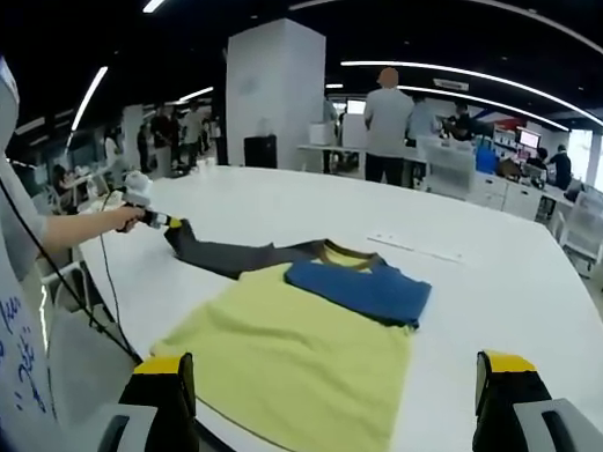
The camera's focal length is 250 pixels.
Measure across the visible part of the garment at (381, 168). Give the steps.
Real span ~ 34.9 cm
Endpoints: (364, 166), (402, 172)
Apparent span = sqrt((402 - 364)**2 + (172 - 166)**2) = 38 px
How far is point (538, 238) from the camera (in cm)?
71.9
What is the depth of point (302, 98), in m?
2.84
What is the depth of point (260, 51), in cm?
227.9
